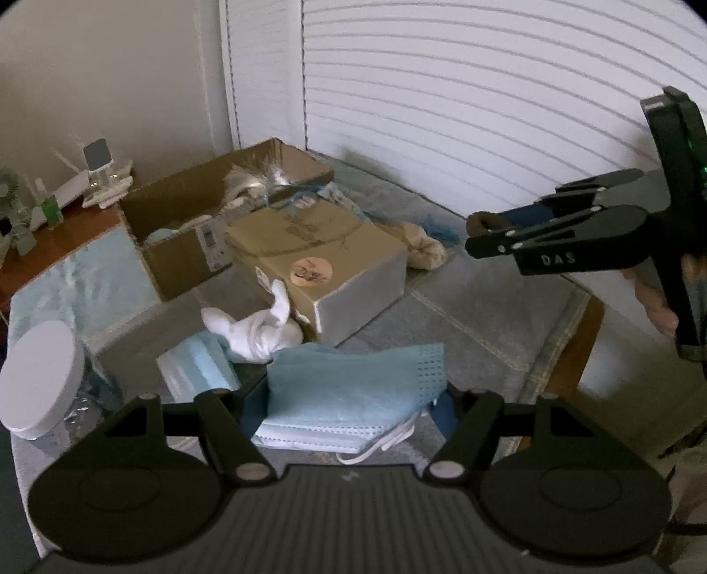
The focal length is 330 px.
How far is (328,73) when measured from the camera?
1.502ft

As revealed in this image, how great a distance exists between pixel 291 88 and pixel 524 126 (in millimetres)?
441

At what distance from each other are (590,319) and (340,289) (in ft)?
0.848

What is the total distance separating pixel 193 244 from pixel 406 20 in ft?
1.218

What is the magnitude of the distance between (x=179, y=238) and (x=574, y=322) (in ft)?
1.225

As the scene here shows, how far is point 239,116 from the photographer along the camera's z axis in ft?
2.767

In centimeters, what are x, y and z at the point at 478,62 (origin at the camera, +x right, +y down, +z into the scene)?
(14.5, -26.0, 27.8)

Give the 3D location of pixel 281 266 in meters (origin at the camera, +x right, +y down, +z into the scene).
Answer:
(-0.047, -0.021, 0.235)

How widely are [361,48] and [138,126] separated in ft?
2.381

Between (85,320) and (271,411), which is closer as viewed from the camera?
(271,411)

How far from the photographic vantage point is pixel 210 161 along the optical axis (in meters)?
0.368

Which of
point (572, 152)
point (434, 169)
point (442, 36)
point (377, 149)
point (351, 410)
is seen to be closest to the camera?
point (351, 410)

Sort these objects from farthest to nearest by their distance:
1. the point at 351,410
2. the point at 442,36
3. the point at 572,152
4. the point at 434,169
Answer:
the point at 434,169
the point at 442,36
the point at 572,152
the point at 351,410

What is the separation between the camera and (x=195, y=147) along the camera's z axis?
89.7cm

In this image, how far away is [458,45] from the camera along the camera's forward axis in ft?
0.924

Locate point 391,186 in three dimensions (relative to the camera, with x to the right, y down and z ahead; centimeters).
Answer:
(6.0, -15.0, 43.7)

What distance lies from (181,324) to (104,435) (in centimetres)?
23.3

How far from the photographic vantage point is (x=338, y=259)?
0.238m

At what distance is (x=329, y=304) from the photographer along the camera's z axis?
0.220 m

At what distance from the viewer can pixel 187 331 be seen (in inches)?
10.61

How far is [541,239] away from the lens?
0.164 m

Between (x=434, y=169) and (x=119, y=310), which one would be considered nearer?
(x=119, y=310)

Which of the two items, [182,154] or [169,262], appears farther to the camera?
[182,154]
